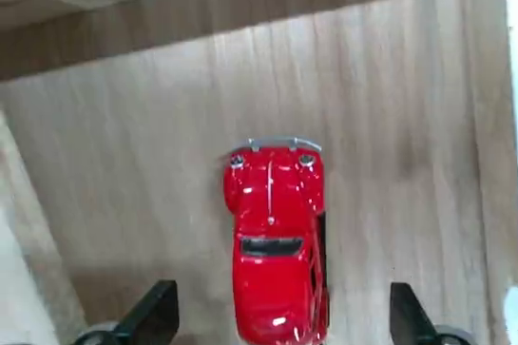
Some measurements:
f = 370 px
Question: Where's the drawer located at (380,124) relative to the claw, left or right?
a. left
b. right
Answer: b

Question: In the image from the wrist camera, what shift lines the gripper up on the red toy car located at (275,255), in mm?
Answer: 4 millimeters to the left and 18 millimeters up

Question: What is the up/down distance the TCP must travel in the tool frame to align with the drawer located at (380,124)?
a. 68 millimeters up
b. 68 millimeters down
Answer: a

Question: Would moving the gripper 10 millimeters in its pointing direction leave it still before the drawer located at (380,124)?
a. No
b. Yes
Answer: b

